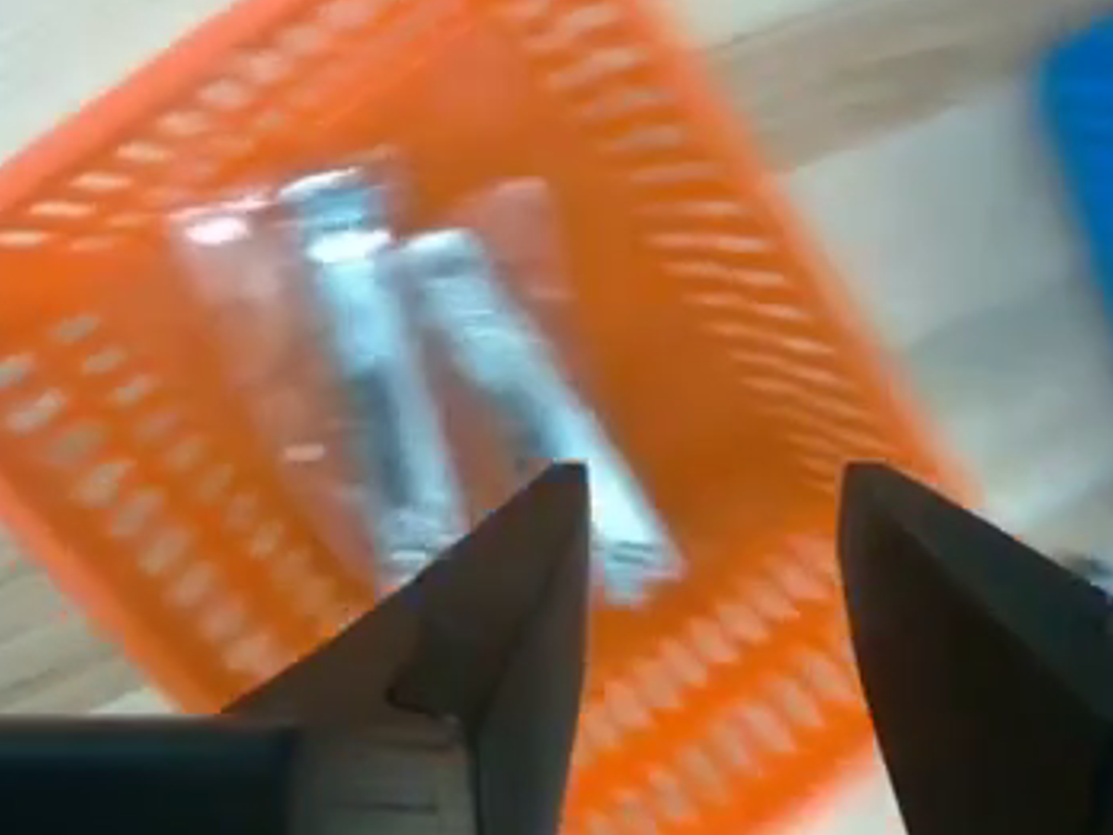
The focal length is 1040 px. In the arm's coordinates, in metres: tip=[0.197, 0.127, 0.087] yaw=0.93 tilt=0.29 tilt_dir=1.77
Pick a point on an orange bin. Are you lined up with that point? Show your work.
Orange bin: pixel (462, 46)
Where the gripper would land: (592, 355)
Gap right in the picture ≈ -0.025 m
Gap up in the picture ≈ 0.060 m
Picture right, in the arm's axes = (cos(yaw), sin(yaw)) = (cos(0.93), sin(0.93)) = (0.598, 0.802)
Picture up, in the arm's axes = (-sin(yaw), cos(yaw)) = (-0.802, 0.598)
Move = gap right × picture right + gap up × picture up = -0.025 × (0.598, 0.802) + 0.060 × (-0.802, 0.598) = (-0.063, 0.016) m
Goal = tip + move = (0.197, 0.127) + (-0.063, 0.016) = (0.134, 0.143) m
Length of the move = √((-0.063)² + 0.016²) = 0.065 m
Lined up (within 0.02 m)? 0.065 ≥ 0.02, so no
